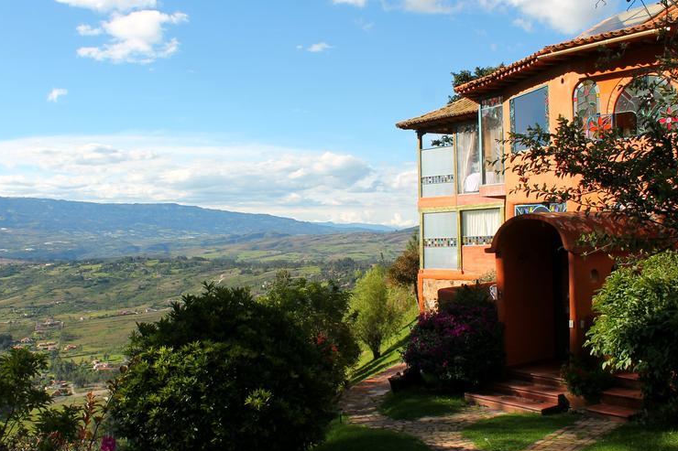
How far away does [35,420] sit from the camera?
7.50 m

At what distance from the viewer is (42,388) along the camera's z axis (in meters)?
8.30

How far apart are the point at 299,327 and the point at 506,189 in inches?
349

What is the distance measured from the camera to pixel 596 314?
12219mm

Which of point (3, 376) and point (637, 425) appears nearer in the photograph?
point (3, 376)

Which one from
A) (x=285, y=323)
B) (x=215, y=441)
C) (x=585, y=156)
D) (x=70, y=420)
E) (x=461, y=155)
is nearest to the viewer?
(x=585, y=156)

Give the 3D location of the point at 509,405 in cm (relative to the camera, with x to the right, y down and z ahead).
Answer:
(320, 340, 1198)

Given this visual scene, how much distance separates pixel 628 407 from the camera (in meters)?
10.5

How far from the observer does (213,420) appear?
8783 mm

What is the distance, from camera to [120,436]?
9482mm

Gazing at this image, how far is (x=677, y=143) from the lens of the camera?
5857mm

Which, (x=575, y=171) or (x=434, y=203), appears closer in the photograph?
(x=575, y=171)

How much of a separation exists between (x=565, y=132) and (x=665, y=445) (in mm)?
5322

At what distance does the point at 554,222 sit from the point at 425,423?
15.1ft

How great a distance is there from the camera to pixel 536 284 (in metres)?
14.3

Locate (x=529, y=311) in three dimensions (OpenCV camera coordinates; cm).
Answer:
(419, 191, 1413)

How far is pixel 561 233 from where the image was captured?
12.1 metres

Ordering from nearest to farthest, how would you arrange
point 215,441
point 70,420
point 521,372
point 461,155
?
point 70,420 < point 215,441 < point 521,372 < point 461,155

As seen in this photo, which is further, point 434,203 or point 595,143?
point 434,203

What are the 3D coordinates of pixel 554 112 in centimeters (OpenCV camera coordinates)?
(522, -276, 1551)

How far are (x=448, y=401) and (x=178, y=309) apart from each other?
6.29 m

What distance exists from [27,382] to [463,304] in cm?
968

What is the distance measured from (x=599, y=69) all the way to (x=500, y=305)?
5.73 m
